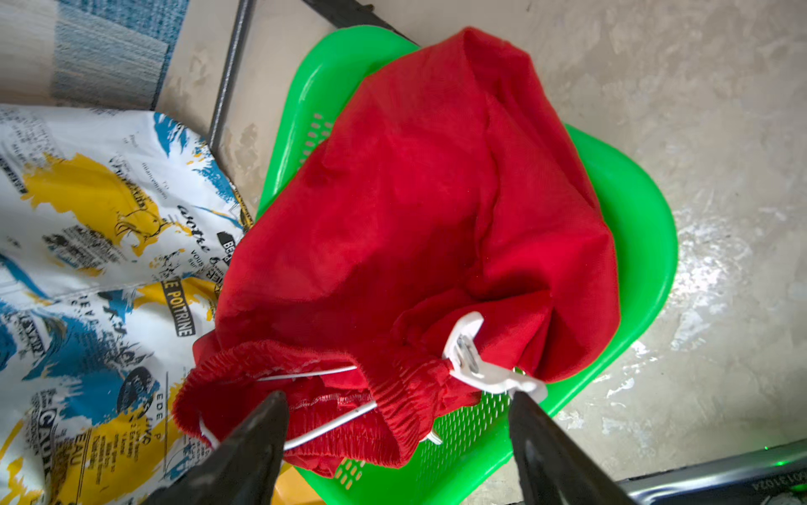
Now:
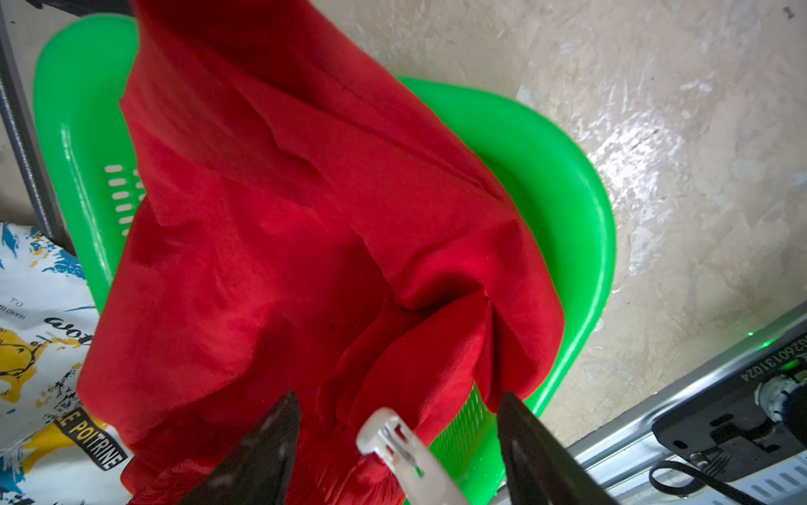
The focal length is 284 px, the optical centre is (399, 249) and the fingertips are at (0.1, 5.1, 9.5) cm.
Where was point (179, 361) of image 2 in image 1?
[295, 266]
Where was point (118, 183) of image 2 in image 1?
[315, 126]
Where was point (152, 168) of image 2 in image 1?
[347, 124]
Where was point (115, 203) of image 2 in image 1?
[307, 138]
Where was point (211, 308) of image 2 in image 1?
[333, 235]
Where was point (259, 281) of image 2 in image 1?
[377, 228]
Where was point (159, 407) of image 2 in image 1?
[265, 294]
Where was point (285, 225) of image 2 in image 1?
[410, 197]
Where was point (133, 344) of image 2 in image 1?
[274, 239]
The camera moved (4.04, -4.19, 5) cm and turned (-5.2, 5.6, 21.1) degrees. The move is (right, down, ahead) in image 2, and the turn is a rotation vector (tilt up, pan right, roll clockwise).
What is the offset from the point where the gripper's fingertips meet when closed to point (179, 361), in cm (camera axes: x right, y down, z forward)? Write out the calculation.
In image 1: (295, 266)
Lens distortion: small
With the camera's turn undone = (295, 266) rotated by (5.2, -5.6, -21.1) degrees = (273, 284)
Parallax in x = 273 - 179 = 94 px
Pixels from centre = 273 - 399 = -126 px
Depth = (focal length * move right - pixels from centre * move ahead) / parallax = (284 * 4.04 - (-126) * 5) / 94 = (1147.36 - (-630)) / 94 = 1777.36 / 94 = 18.9 cm
Right of the camera ~ -14.7 cm
Down from the camera ~ 7.0 cm
From the fingertips = (right, down, depth) - fingertips = (-14.7, 7.0, 18.9) - (0.1, 5.1, 9.5) = (-14.8, 1.9, 9.4) cm
Between the fingers? no
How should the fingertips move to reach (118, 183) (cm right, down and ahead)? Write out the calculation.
In image 1: (315, 126)
Lens distortion: small
With the camera's turn undone = (315, 126) rotated by (5.2, -5.6, -21.1) degrees = (233, 136)
Parallax in x = 233 - 118 = 115 px
Pixels from centre = 233 - 399 = -166 px
Depth = (focal length * move right - pixels from centre * move ahead) / parallax = (284 * 4.04 - (-166) * 5) / 115 = (1147.36 - (-830)) / 115 = 1977.36 / 115 = 17.2 cm
Right of the camera ~ -17.1 cm
Down from the camera ~ -3.8 cm
From the fingertips = (right, down, depth) - fingertips = (-17.1, -3.8, 17.2) - (0.1, 5.1, 9.5) = (-17.2, -8.9, 7.7) cm
Between the fingers? no
